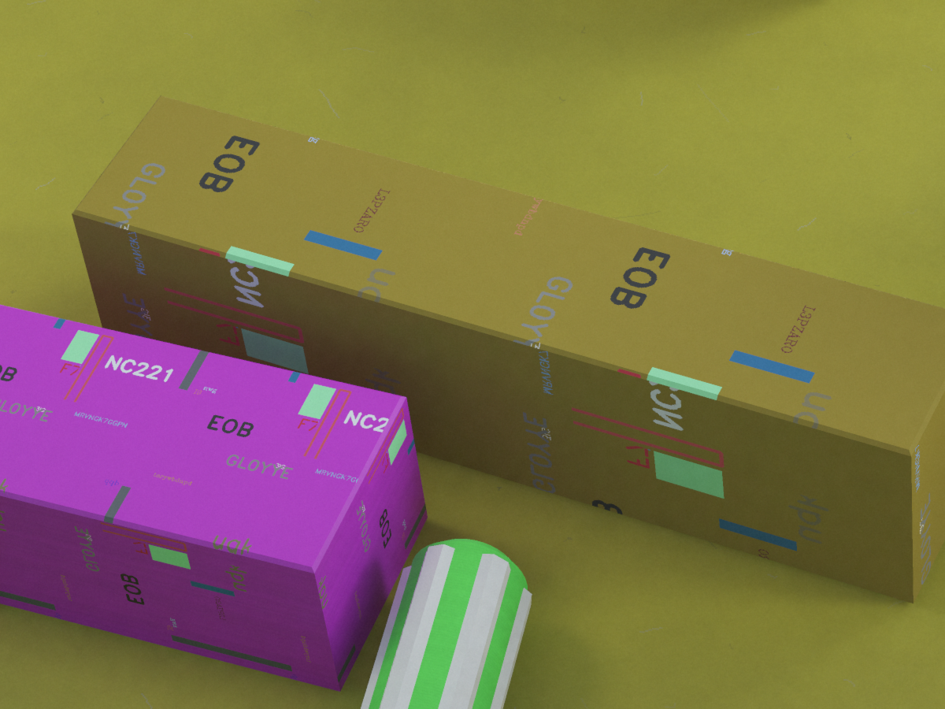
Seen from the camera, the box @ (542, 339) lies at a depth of 0.688 metres.
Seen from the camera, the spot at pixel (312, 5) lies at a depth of 0.835 metres.
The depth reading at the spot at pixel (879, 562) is 0.688 metres.
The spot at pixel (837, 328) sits 0.682 metres from the camera.
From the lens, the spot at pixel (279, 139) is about 0.735 metres away.
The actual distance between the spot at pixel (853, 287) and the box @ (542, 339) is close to 0.063 metres.
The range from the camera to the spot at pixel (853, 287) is 0.689 metres.
